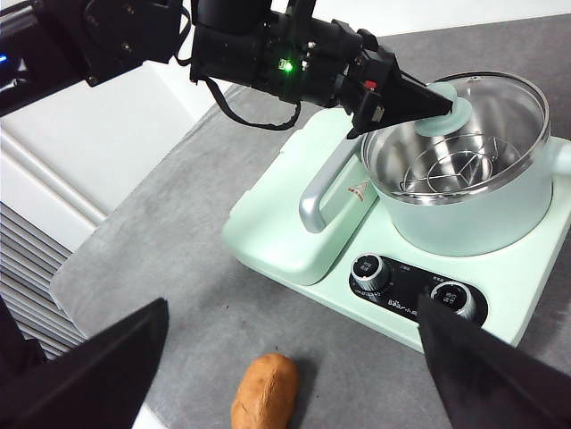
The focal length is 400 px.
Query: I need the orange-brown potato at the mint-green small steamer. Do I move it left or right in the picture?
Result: right
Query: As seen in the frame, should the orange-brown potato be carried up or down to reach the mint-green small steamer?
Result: up
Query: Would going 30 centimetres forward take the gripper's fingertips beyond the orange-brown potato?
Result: Yes.
